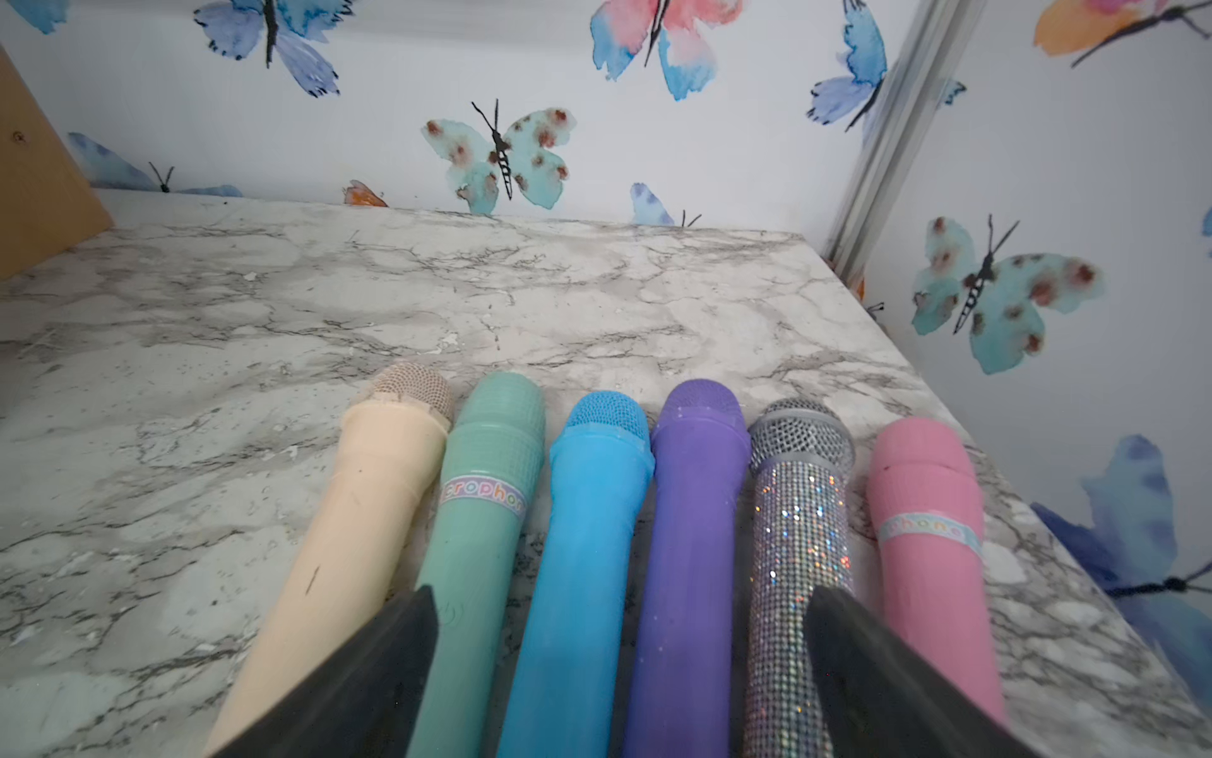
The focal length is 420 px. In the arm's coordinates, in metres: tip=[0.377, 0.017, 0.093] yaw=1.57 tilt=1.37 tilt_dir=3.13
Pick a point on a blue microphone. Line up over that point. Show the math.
Blue microphone: pixel (562, 698)
Going straight down, the gripper lands at: (595, 705)
Offset right in the picture ≈ -0.011 m
Offset up in the picture ≈ 0.001 m
Picture right, in the arm's axes = (cos(yaw), sin(yaw)) = (cos(1.57), sin(1.57)) = (0.001, 1.000)
Picture up, in the arm's axes = (-sin(yaw), cos(yaw)) = (-1.000, 0.001)
Move = offset right × picture right + offset up × picture up = -0.011 × (0.001, 1.000) + 0.001 × (-1.000, 0.001) = (-0.001, -0.011) m
New position = tip + move = (0.377, 0.017) + (-0.001, -0.011) = (0.376, 0.006) m
Length of the move = √((-0.001)² + (-0.011)²) = 0.011 m
Lined up already (within 0.02 m)? 0.011 < 0.02, so yes
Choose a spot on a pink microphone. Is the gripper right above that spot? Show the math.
Pink microphone: pixel (923, 491)
Going straight down, the gripper lands at: (595, 705)
Offset right in the picture ≈ 0.143 m
Offset up in the picture ≈ 0.077 m
Picture right, in the arm's axes = (cos(yaw), sin(yaw)) = (cos(1.57), sin(1.57)) = (0.001, 1.000)
Picture up, in the arm's axes = (-sin(yaw), cos(yaw)) = (-1.000, 0.001)
Move = offset right × picture right + offset up × picture up = 0.143 × (0.001, 1.000) + 0.077 × (-1.000, 0.001) = (-0.077, 0.143) m
New position = tip + move = (0.377, 0.017) + (-0.077, 0.143) = (0.300, 0.160) m
Length of the move = √((-0.077)² + 0.143²) = 0.162 m
Lined up (within 0.02 m)? 0.162 ≥ 0.02, so no
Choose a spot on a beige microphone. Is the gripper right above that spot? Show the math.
Beige microphone: pixel (398, 419)
Going straight down, the gripper lands at: (595, 705)
Offset right in the picture ≈ -0.091 m
Offset up in the picture ≈ 0.090 m
Picture right, in the arm's axes = (cos(yaw), sin(yaw)) = (cos(1.57), sin(1.57)) = (0.001, 1.000)
Picture up, in the arm's axes = (-sin(yaw), cos(yaw)) = (-1.000, 0.001)
Move = offset right × picture right + offset up × picture up = -0.091 × (0.001, 1.000) + 0.090 × (-1.000, 0.001) = (-0.090, -0.091) m
New position = tip + move = (0.377, 0.017) + (-0.090, -0.091) = (0.287, -0.074) m
Length of the move = √((-0.090)² + (-0.091)²) = 0.128 m
Lined up (within 0.02 m)? 0.128 ≥ 0.02, so no
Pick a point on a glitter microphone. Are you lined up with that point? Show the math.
Glitter microphone: pixel (802, 464)
Going straight down, the gripper lands at: (595, 705)
Offset right in the picture ≈ 0.089 m
Offset up in the picture ≈ 0.085 m
Picture right, in the arm's axes = (cos(yaw), sin(yaw)) = (cos(1.57), sin(1.57)) = (0.001, 1.000)
Picture up, in the arm's axes = (-sin(yaw), cos(yaw)) = (-1.000, 0.001)
Move = offset right × picture right + offset up × picture up = 0.089 × (0.001, 1.000) + 0.085 × (-1.000, 0.001) = (-0.085, 0.089) m
New position = tip + move = (0.377, 0.017) + (-0.085, 0.089) = (0.292, 0.106) m
Length of the move = √((-0.085)² + 0.089²) = 0.123 m
Lined up (within 0.02 m)? 0.123 ≥ 0.02, so no
